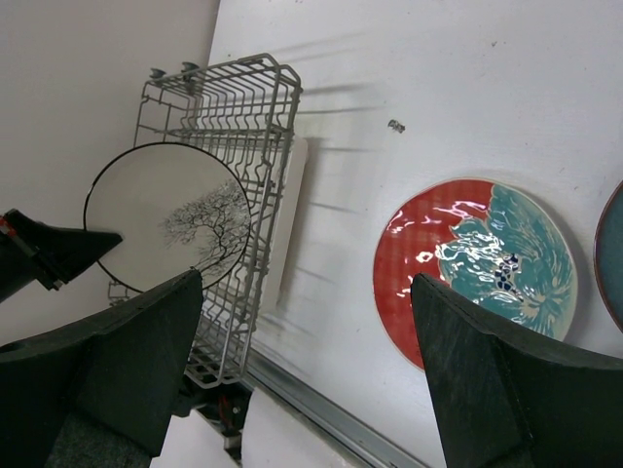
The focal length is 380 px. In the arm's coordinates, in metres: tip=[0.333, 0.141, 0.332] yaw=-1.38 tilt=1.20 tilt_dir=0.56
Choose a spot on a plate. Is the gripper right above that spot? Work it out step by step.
Plate: pixel (472, 233)
Spot straight below the gripper: (529, 294)
Offset right in the picture: about -0.050 m
Offset up in the picture: about 0.066 m
Picture right, in the arm's axes = (cos(yaw), sin(yaw)) = (cos(-1.38), sin(-1.38)) = (0.190, -0.982)
Picture up, in the arm's axes = (-sin(yaw), cos(yaw)) = (0.982, 0.190)
Move = offset right * picture right + offset up * picture up = -0.050 * (0.190, -0.982) + 0.066 * (0.982, 0.190) = (0.055, 0.062) m
Target = tip + move = (0.333, 0.141) + (0.055, 0.062) = (0.388, 0.203) m
Distance to move = sqrt(0.055^2 + 0.062^2) = 0.083 m
Lined up (within 0.02 m)? 0.083 >= 0.02, so no
